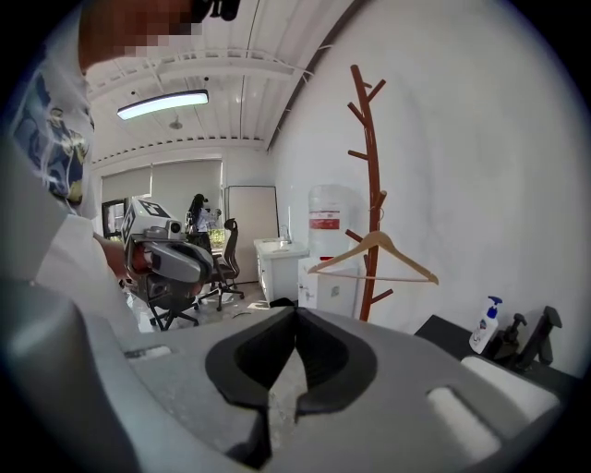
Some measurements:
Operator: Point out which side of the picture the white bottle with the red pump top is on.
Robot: right side, but its pump is blue
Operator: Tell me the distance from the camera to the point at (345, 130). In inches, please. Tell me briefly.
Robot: 30.3 inches or so.
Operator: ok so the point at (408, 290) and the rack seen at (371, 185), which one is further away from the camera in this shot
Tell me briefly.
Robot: The point at (408, 290) is more distant.
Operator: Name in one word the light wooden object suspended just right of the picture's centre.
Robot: hanger
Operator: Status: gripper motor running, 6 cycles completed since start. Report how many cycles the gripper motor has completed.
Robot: The gripper motor has completed 6 cycles.
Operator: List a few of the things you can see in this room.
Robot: coat rack, office chair, pump bottles, ceiling light
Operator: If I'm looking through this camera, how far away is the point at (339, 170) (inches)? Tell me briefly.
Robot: The camera is 35.5 inches from the point at (339, 170).
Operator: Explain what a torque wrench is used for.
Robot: tightening bolts to a set torque
